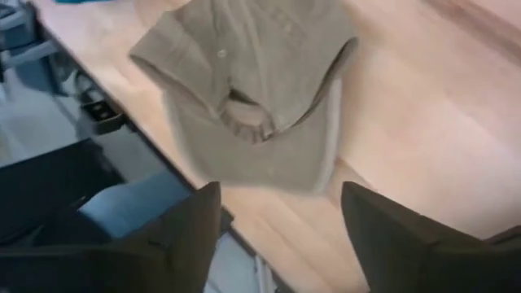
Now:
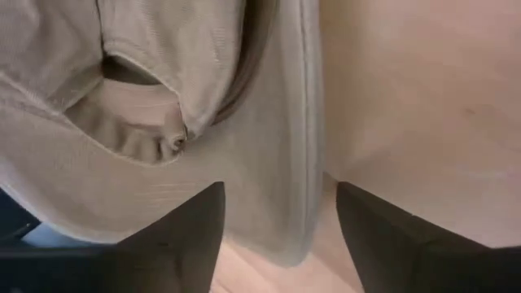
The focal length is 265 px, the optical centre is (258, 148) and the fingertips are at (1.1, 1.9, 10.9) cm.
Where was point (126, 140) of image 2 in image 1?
[240, 131]
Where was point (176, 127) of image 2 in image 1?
[269, 128]
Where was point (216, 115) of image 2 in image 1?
[292, 125]
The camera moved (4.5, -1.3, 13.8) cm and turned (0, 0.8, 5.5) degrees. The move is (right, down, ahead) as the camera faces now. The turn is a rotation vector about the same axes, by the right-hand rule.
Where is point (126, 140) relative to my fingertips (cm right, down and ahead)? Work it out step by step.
Match in image 1: (240, 131)
Lens distortion: small
With the camera's turn undone = (240, 131) rotated by (0, -0.8, -5.5) degrees = (235, 133)
Shift in x = 235 − 126 = 109 px
Pixels from centre = 235 − 258 = -23 px
Depth = (focal length × move right − pixels from centre × move ahead) / shift = (265 × 4.5 − (-23) × 13.8) / 109 = (1192.5 − (-317.4)) / 109 = 1509.9 / 109 = 13.9 cm
Right of the camera = (x − centre x) × depth / focal length = (126 − 258) × 13.9 / 265 = -6.9 cm
Down from the camera = (y − centre y) × depth / focal length = (140 − 148) × 13.9 / 265 = -0.4 cm
From the fingertips = (right, down, depth) − fingertips = (-6.9, -0.4, 13.9) − (1.1, 1.9, 10.9) = (-8.0, -2.3, 3.0) cm
Is that point where the fingertips would close? no
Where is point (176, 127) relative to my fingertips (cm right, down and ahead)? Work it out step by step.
Match in image 1: (269, 128)
Lens distortion: small
With the camera's turn undone = (269, 128) rotated by (0, -0.8, -5.5) degrees = (263, 127)
Shift in x = 263 − 176 = 87 px
Pixels from centre = 263 − 258 = 5 px
Depth = (focal length × move right − pixels from centre × move ahead) / shift = (265 × 4.5 − 5 × 13.8) / 87 = (1192.5 − 69) / 87 = 1123.5 / 87 = 12.9 cm
Right of the camera = (x − centre x) × depth / focal length = (176 − 258) × 12.9 / 265 = -4.0 cm
Down from the camera = (y − centre y) × depth / focal length = (127 − 148) × 12.9 / 265 = -1.0 cm
From the fingertips = (right, down, depth) − fingertips = (-4.0, -1.0, 12.9) − (1.1, 1.9, 10.9) = (-5.1, -2.9, 2.0) cm
Is that point where the fingertips would close? no
